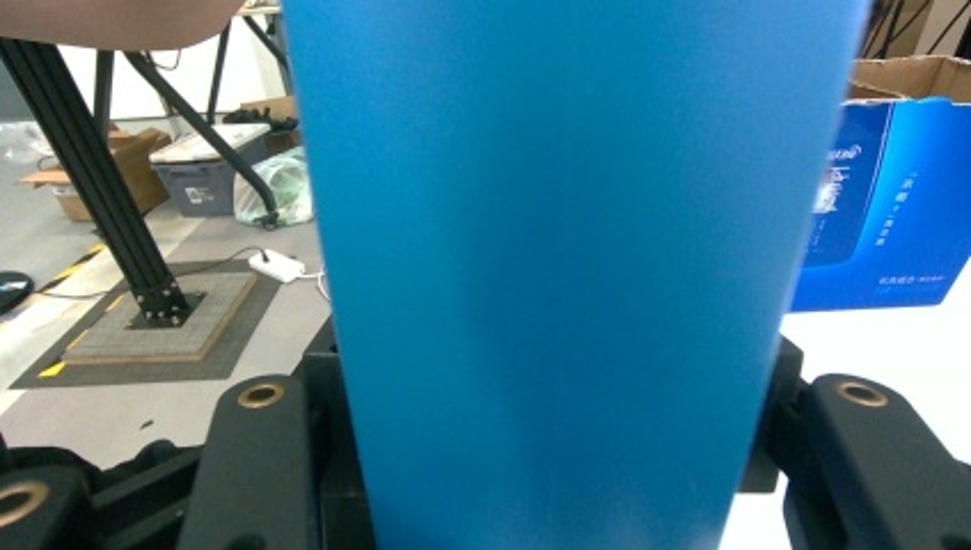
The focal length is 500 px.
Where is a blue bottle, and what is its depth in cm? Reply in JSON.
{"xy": [569, 147], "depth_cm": 4.7}
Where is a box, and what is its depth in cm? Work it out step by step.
Position in the image: (887, 248)
Opposite edges: (881, 63), (881, 305)
Size in the image = 305 − 63 = 242 px
True size ≈ 18.5 cm
Distance from the camera = focal length × true size ÷ size in the image = 500 × 18.5 ÷ 242 = 38.2 cm
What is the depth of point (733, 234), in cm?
5.2
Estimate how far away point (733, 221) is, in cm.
5.1
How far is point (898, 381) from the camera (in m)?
0.326
